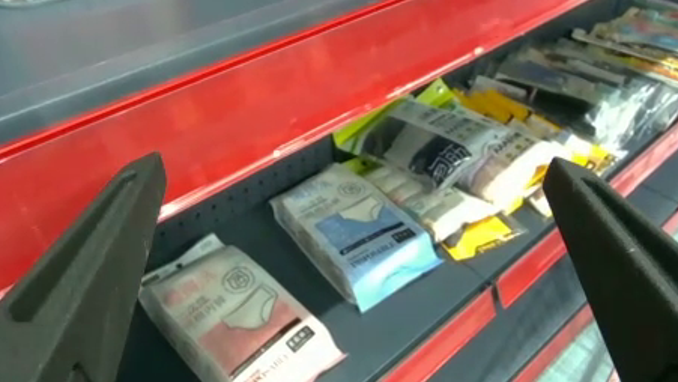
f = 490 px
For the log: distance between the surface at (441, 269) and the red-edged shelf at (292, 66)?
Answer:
~48.0 cm
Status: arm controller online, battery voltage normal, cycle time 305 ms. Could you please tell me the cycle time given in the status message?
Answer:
The cycle time is 305 ms.
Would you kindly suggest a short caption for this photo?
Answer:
Gripper facing packaged goods on a shelf
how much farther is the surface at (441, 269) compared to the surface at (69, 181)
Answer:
~47.3 cm
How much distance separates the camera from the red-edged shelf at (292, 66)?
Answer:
~18.9 cm
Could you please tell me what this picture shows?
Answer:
It shows a gripper's two dark fingers in front of a red-trimmed shelf stocked with various plastic packets.
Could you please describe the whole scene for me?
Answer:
A dark shelf with red edging holds a row of packaged goods, including a pinkish packet and a light blue one that each show a drawing of underwear. Further along are more packets with yellow, green and clear plastic wrapping. Two dark gripper fingers reach in from the left and right sides of the view.
